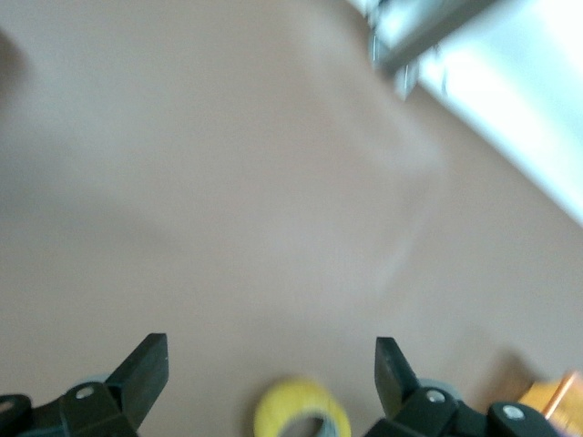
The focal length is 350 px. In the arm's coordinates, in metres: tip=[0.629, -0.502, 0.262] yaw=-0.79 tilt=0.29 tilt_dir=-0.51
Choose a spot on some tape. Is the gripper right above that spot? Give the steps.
Tape: pixel (294, 400)
Spot straight below the gripper: (225, 274)
Offset right in the image ≈ 0.077 m
Offset up in the image ≈ -0.152 m
Image right, in the arm's axes = (cos(yaw), sin(yaw)) = (cos(-0.79), sin(-0.79)) = (0.704, -0.710)
Image up, in the arm's axes = (-sin(yaw), cos(yaw)) = (0.710, 0.704)
Move = offset right × image right + offset up × image up = 0.077 × (0.704, -0.710) + (-0.152) × (0.710, 0.704) = (-0.054, -0.162) m
New position = tip + move = (0.629, -0.502) + (-0.054, -0.162) = (0.575, -0.664) m
Distance to move = √((-0.054)² + (-0.162)²) = 0.171 m
Lined up (within 0.02 m)? 0.171 ≥ 0.02, so no
